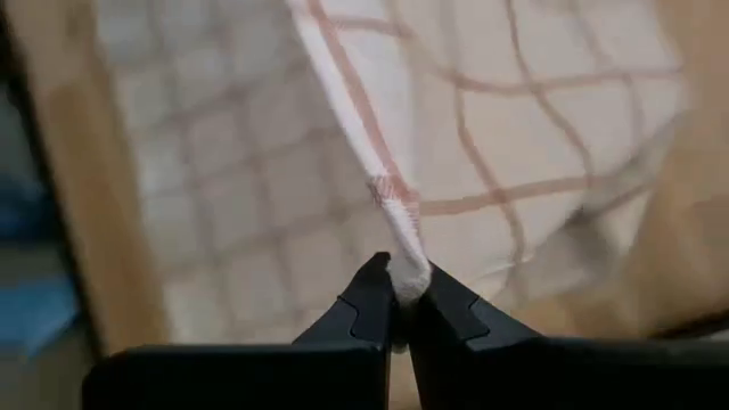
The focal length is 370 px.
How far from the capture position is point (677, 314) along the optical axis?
0.823 ft

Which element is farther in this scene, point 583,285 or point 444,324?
point 583,285

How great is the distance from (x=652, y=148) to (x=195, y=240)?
35.9cm

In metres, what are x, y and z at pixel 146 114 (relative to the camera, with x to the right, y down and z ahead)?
(-0.196, -0.082, 0.328)

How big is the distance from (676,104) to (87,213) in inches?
19.04

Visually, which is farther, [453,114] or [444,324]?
[453,114]

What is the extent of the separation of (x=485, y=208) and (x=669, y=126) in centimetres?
14.5

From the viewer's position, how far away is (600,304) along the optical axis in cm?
25.9

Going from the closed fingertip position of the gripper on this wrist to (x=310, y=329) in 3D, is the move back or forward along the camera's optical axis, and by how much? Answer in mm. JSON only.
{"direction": "back", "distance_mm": 49}

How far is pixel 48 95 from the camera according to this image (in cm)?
34.6

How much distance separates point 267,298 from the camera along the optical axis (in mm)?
297

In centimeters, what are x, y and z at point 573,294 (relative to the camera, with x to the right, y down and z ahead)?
(14.9, 6.3, 26.2)

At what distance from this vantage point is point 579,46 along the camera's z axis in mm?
267

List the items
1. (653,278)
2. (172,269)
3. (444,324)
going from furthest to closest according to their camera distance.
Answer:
(172,269) > (653,278) > (444,324)

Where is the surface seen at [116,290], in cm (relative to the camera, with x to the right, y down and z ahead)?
(-21.6, 7.4, 31.8)

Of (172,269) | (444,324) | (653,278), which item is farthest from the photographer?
(172,269)

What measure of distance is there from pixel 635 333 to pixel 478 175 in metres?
0.154

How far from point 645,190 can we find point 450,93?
155mm

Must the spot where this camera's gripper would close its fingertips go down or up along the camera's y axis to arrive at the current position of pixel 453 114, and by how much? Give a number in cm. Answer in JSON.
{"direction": "up", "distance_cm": 8.5}

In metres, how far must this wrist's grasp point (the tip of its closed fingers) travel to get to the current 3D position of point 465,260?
0.155

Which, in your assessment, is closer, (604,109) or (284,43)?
(604,109)

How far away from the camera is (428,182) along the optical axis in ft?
0.847

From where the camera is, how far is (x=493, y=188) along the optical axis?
25.9cm

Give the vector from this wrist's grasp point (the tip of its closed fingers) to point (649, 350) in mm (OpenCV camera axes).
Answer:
(17, -5, -74)

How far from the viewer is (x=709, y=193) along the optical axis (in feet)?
0.832

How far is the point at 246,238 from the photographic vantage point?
0.997 feet

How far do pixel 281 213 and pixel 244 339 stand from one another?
107 millimetres
